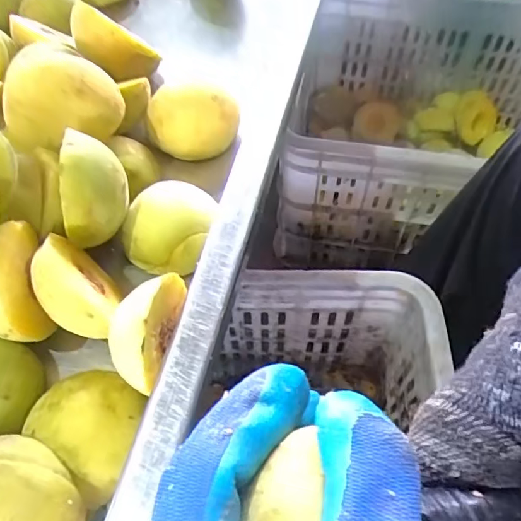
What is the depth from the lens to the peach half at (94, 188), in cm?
26.6
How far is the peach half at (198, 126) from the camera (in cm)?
33.9
